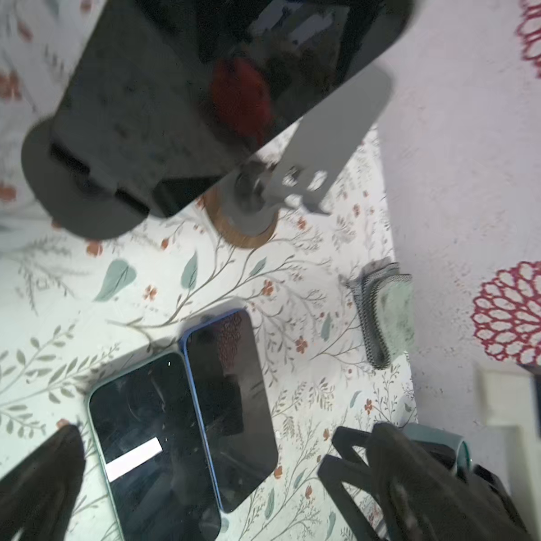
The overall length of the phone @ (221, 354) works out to 13.7 centimetres.
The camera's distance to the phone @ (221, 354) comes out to 23.9 centimetres.
